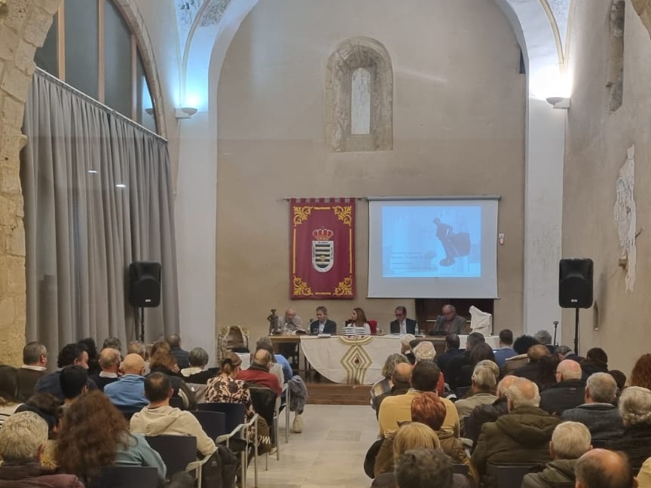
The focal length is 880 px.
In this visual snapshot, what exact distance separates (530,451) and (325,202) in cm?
1094

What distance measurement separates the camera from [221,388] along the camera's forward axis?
6.00m

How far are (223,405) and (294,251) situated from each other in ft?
29.7

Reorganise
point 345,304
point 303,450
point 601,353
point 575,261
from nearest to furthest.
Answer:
point 601,353
point 303,450
point 575,261
point 345,304

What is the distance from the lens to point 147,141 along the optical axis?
501 inches

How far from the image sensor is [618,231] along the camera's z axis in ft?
31.6

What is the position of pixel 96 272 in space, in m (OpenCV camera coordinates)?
(-2.75, 0.34, 10.58)

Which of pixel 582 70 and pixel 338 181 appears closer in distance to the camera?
pixel 582 70

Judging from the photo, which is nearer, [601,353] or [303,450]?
[601,353]

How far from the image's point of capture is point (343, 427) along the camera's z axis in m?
9.35

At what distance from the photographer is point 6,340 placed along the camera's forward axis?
6019mm

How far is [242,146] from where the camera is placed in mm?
14844

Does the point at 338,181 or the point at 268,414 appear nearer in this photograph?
the point at 268,414

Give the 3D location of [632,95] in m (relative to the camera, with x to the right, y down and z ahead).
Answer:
(3.06, -1.47, 8.95)

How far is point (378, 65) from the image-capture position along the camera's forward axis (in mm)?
14869

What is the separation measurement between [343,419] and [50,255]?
3695mm

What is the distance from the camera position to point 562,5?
13.2m

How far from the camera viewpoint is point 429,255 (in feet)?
46.5

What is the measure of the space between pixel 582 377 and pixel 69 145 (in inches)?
253

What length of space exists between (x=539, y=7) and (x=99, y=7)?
6448 mm

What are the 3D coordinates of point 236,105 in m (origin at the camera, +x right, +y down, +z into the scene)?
(-1.49, -2.32, 14.95)

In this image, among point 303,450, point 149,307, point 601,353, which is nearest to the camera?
point 601,353

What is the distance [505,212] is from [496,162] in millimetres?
840
